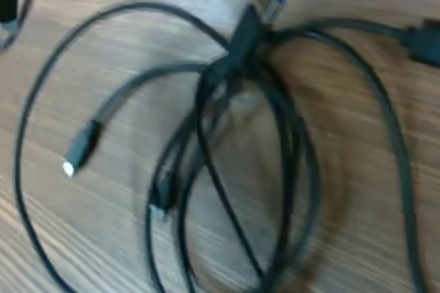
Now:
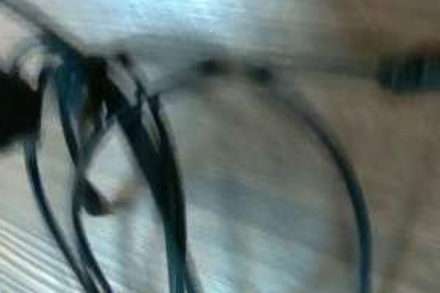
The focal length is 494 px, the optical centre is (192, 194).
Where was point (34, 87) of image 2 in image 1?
moved
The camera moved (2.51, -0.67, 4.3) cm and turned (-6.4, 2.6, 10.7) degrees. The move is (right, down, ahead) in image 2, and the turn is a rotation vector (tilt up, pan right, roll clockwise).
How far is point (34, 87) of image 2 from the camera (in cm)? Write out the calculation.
Same point in image 1: it moved, so can't triangulate
Depth by eye ≈ 13.0 cm
